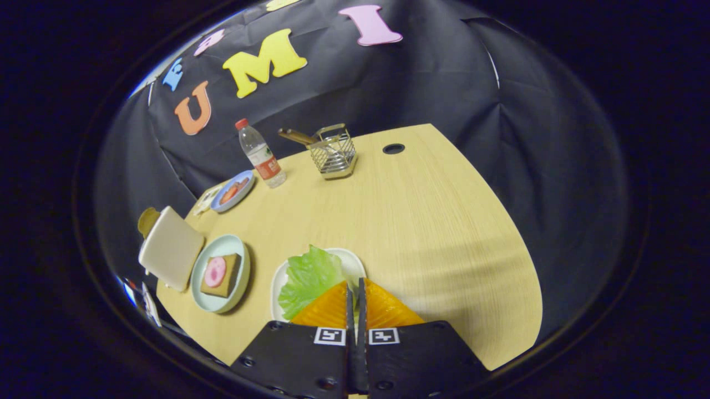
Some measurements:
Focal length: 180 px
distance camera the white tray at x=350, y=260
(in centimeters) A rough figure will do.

23 cm

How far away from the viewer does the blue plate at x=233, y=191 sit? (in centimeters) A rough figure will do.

50 cm

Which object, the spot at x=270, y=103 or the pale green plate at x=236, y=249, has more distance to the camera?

The spot at x=270, y=103

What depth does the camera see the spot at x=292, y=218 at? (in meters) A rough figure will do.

0.35 m

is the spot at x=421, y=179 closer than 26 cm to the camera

No

